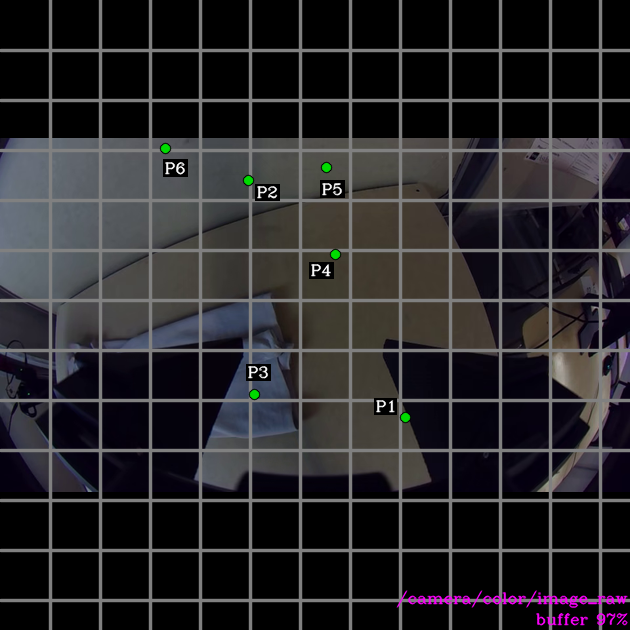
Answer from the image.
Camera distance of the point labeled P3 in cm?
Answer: Roughly 28.5 cm
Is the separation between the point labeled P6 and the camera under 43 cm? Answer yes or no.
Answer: Yes
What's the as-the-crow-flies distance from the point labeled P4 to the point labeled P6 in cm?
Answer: Roughly 31.1 cm
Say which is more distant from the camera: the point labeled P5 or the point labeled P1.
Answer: The point labeled P5
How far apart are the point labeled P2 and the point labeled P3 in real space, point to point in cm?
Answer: Roughly 33.0 cm
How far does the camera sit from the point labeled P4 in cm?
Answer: Roughly 34.6 cm
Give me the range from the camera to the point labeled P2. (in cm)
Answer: Roughly 32.9 cm
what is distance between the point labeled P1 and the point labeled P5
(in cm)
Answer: Roughly 40.4 cm
